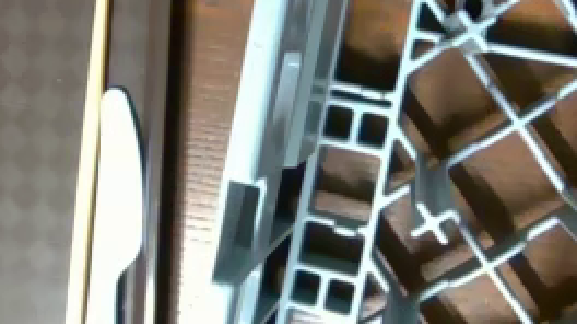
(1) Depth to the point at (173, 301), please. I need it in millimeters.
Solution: 318 millimeters
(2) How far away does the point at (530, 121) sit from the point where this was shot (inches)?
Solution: 11.0 inches
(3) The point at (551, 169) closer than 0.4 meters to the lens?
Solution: yes
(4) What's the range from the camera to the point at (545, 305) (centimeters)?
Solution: 28.9 centimeters
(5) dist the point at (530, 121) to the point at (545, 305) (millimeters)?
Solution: 71 millimeters
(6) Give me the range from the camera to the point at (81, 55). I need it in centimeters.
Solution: 30.7 centimeters
